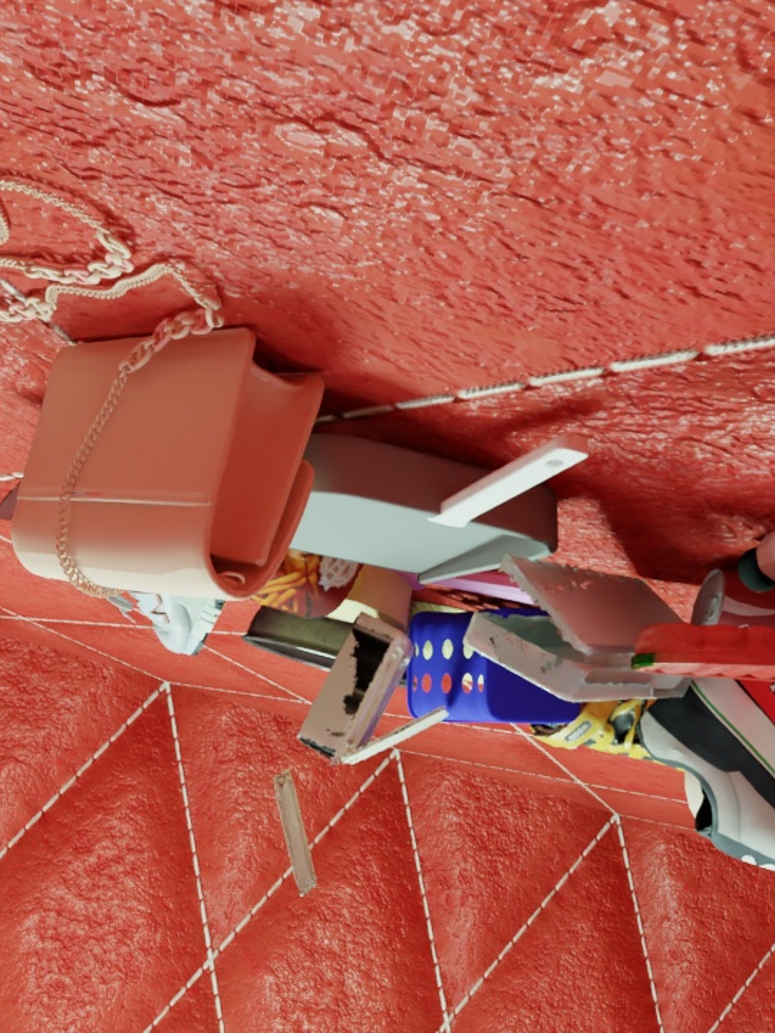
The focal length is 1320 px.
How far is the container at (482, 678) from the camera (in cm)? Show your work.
Opposite edges: (407, 700), (581, 704)
Actual span ≈ 12.9 cm
Span in pixels = √((581 - 407)² + (704 - 700)²) = 174 px
Depth = focal length × actual span / span in pixels = 1320 × 12.9 / 174 = 97.9 cm
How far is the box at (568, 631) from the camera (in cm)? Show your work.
Opposite edges: (464, 637), (688, 680)
Actual span ≈ 12.1 cm
Span in pixels = √((688 - 464)² + (680 - 637)²) = 228 px
Depth = focal length × actual span / span in pixels = 1320 × 12.1 / 228 = 70.1 cm
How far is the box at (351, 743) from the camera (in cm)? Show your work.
Opposite edges: (412, 644), (294, 875)
Actual span ≈ 17.5 cm
Span in pixels = √((412 - 294)² + (875 - 644)²) = 259 px
Depth = focal length × actual span / span in pixels = 1320 × 17.5 / 259 = 89.2 cm
